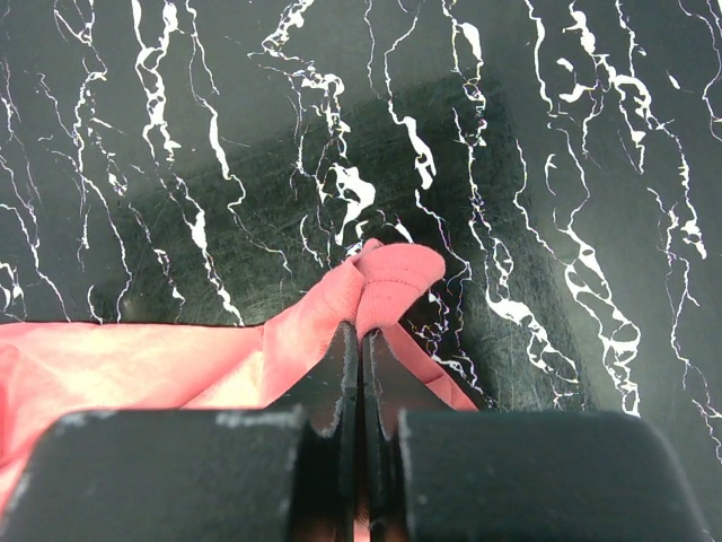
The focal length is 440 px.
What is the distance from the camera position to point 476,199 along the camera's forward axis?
309mm

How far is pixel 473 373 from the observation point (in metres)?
0.318

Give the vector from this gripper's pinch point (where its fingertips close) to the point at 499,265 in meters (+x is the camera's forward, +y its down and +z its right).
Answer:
(0.161, -0.026, 0.096)

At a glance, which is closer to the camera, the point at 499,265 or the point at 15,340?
the point at 499,265

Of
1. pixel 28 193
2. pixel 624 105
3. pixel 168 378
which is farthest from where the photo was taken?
pixel 28 193

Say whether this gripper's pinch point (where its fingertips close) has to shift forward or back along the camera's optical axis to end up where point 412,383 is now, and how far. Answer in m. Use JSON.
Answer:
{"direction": "back", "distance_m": 0.055}

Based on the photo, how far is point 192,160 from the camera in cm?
33.7

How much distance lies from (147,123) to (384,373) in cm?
32.8

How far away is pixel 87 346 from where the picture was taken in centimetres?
34.4

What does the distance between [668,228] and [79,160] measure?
440 mm

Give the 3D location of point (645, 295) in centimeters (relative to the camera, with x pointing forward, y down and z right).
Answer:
(29.7, 1.3, 19.0)

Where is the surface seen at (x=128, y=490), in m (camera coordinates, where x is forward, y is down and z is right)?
(0.031, 0.015, -0.017)

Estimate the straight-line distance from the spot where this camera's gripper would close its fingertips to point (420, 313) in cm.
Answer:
17.6

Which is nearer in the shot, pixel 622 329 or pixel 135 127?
pixel 622 329

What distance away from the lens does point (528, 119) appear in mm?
300

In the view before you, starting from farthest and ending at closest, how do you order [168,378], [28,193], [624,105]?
[28,193] > [168,378] > [624,105]

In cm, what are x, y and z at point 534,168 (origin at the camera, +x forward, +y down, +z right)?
(30.2, -7.3, 11.6)

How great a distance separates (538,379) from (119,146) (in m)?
0.364

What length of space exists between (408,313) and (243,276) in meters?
0.129

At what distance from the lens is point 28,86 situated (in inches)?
13.88

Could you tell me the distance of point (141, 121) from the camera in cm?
34.1

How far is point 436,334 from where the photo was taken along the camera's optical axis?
1.050ft

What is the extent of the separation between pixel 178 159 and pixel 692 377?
1.316 ft

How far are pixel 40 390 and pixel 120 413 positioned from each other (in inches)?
15.71

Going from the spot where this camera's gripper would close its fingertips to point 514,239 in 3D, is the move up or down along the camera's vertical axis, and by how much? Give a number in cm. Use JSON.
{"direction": "up", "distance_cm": 4.4}

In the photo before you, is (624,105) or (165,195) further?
(165,195)

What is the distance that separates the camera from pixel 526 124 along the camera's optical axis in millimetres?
300
